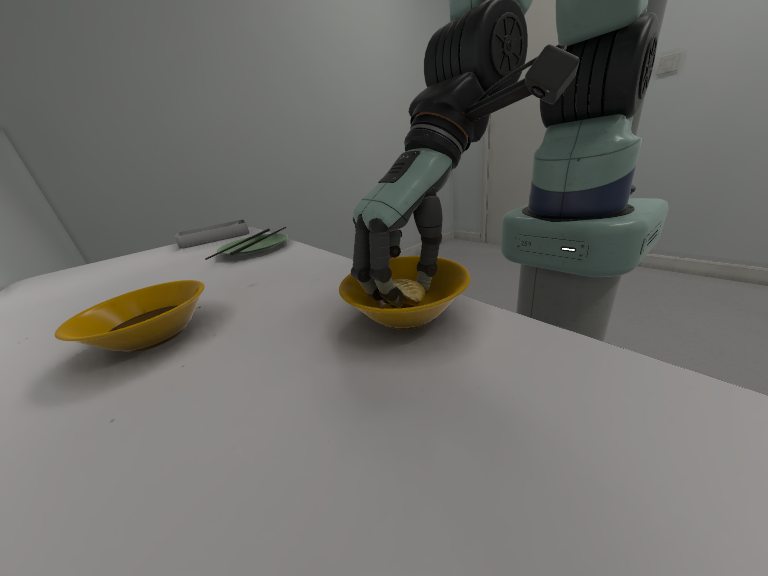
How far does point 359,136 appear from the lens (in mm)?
2074

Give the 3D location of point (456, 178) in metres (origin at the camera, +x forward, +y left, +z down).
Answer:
(2.824, -0.751, -1.134)

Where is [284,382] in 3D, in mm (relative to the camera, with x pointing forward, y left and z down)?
(237, 87, 82)

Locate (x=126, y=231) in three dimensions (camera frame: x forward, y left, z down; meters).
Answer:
(1.397, 1.319, -0.289)

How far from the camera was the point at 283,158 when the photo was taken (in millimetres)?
1777

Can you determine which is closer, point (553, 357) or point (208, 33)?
point (553, 357)

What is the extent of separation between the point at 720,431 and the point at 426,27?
2.995 metres

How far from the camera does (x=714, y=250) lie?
165.0cm

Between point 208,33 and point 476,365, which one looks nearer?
point 476,365

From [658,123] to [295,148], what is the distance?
2244 mm

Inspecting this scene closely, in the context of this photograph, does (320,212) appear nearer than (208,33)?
No

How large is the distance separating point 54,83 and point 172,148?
1.362 feet

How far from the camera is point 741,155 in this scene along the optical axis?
145.6cm

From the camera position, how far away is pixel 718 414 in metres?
0.164

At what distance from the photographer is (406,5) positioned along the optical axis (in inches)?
80.46

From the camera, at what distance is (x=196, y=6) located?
134.9 centimetres

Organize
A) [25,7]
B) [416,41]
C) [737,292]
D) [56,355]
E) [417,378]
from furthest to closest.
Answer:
[416,41], [737,292], [25,7], [56,355], [417,378]

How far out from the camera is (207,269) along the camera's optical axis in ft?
1.914

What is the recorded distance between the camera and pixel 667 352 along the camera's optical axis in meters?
1.191

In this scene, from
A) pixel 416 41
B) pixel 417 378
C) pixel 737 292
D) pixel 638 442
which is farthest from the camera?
pixel 416 41

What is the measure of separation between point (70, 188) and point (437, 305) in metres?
1.846

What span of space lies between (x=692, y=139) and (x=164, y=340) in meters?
2.546

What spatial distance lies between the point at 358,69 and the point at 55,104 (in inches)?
64.48
